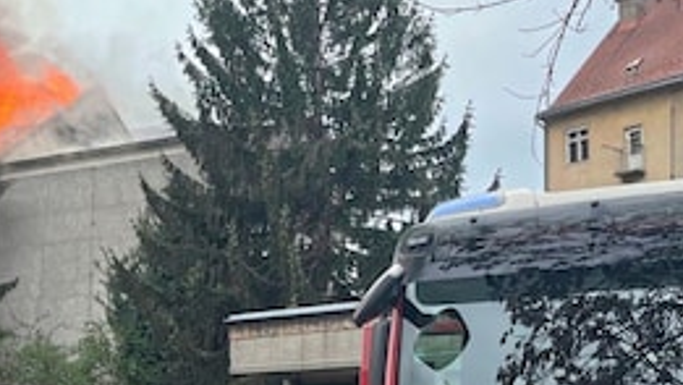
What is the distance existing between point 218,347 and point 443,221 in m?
26.7

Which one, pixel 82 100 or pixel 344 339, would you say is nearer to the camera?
pixel 344 339

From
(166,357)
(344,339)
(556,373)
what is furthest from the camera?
(166,357)

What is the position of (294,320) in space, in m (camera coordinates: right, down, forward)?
(-0.98, 2.65, 26.87)

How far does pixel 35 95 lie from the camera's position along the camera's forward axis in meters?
40.3

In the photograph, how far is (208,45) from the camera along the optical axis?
120 ft

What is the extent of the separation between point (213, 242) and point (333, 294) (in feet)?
11.2

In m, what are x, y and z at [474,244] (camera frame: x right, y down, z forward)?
(0.59, 0.23, 5.81)

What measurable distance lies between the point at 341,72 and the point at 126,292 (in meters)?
8.72

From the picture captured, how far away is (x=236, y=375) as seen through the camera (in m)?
29.1

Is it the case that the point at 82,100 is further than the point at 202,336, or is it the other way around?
the point at 82,100

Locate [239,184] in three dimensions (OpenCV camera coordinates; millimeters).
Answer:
(-2701, -200, 34534)

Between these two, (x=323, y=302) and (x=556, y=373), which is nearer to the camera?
(x=556, y=373)

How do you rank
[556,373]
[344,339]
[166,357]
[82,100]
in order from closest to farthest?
[556,373], [344,339], [166,357], [82,100]

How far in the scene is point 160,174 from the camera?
37349 mm

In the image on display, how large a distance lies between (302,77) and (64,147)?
30.6ft

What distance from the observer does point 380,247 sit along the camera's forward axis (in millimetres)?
34220

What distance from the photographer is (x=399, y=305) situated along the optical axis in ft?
19.3

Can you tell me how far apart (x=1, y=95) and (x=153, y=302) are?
1079 cm

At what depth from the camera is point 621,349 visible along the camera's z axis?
5.25 metres

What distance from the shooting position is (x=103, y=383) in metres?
34.7

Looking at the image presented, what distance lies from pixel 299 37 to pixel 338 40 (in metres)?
1.14

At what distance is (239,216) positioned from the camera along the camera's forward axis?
3420cm
